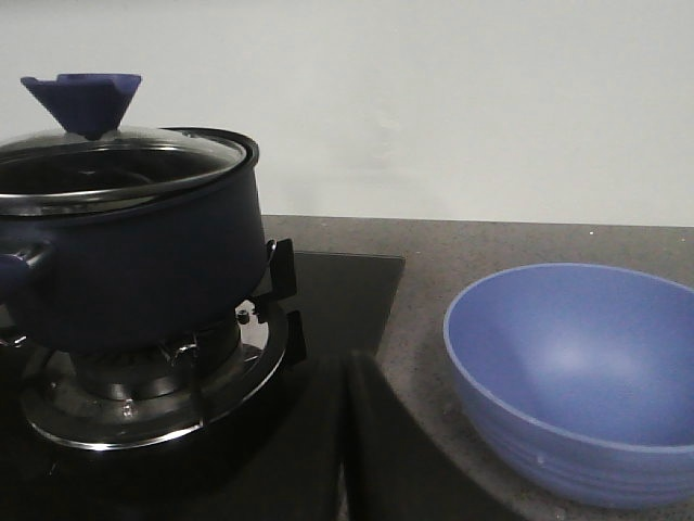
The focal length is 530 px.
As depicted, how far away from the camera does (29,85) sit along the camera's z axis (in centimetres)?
28.7

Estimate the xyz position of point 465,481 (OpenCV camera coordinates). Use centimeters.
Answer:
(1.5, 3.0, 6.9)

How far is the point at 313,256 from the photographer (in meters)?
0.519

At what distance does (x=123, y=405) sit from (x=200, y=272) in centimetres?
10.6

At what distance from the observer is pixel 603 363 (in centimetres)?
32.6

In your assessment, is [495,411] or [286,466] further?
[495,411]

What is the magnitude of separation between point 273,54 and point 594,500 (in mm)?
489

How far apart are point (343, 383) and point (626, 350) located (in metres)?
0.278

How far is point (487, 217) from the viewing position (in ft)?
1.934

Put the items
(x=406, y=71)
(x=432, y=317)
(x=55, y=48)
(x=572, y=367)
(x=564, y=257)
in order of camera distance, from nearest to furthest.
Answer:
(x=572, y=367), (x=432, y=317), (x=564, y=257), (x=406, y=71), (x=55, y=48)

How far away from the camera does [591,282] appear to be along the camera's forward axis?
12.67 inches

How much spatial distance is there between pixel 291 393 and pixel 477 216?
1.090ft

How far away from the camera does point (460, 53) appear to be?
1.715ft

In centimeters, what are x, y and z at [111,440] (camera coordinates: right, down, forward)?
(-13.7, 10.9, 30.6)

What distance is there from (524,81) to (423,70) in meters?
0.099

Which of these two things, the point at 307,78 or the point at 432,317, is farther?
the point at 307,78

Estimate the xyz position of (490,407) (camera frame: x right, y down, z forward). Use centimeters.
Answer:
(6.0, 6.8, 22.9)

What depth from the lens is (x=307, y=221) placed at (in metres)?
0.613

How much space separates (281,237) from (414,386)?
10.95 inches

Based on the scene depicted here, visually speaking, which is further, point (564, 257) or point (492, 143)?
point (492, 143)

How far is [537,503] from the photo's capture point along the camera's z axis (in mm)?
263

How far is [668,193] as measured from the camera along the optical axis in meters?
0.548

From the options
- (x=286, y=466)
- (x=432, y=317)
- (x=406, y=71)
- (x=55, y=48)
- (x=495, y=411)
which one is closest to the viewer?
(x=286, y=466)
